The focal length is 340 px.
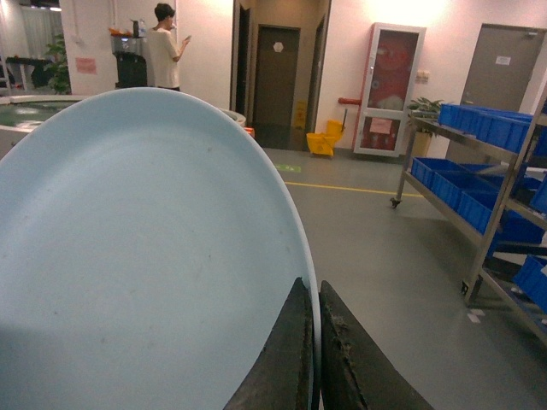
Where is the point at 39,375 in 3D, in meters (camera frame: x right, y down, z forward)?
(-0.090, 0.062, 0.129)

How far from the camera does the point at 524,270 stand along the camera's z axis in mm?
1665

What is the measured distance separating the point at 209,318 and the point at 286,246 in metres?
0.040

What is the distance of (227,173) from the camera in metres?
0.122

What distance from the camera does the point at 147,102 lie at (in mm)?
136

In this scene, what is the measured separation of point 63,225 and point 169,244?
58 millimetres

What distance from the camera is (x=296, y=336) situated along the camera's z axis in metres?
0.074

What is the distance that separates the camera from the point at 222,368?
109 mm

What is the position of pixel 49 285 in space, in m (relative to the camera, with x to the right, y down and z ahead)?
(-0.096, 0.031, 0.144)

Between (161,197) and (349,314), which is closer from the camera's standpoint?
(349,314)

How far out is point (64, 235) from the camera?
0.492ft

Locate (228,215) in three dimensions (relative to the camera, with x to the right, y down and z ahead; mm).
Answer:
(-18, 1, 122)

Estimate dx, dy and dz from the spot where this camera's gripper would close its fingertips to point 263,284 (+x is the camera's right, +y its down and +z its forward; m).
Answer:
(-0.013, -0.001, 0.003)

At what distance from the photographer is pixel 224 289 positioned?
4.68 inches

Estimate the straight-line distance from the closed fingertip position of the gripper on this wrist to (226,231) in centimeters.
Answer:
3.9

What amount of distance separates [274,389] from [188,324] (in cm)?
6.5

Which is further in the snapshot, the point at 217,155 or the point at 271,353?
the point at 217,155

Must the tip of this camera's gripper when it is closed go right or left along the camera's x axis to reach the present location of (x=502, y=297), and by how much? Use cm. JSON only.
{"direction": "right", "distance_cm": 107.0}

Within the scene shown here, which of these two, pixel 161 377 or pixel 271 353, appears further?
pixel 161 377

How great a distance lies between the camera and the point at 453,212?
7.367ft

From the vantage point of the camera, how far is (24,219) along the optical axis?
0.154 metres

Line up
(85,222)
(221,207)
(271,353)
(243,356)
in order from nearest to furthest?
(271,353) < (243,356) < (221,207) < (85,222)

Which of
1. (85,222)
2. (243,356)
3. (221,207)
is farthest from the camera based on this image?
(85,222)

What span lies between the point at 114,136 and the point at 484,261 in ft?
6.786

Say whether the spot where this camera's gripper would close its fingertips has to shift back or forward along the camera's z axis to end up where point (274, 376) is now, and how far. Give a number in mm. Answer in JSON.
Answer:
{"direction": "back", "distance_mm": 37}
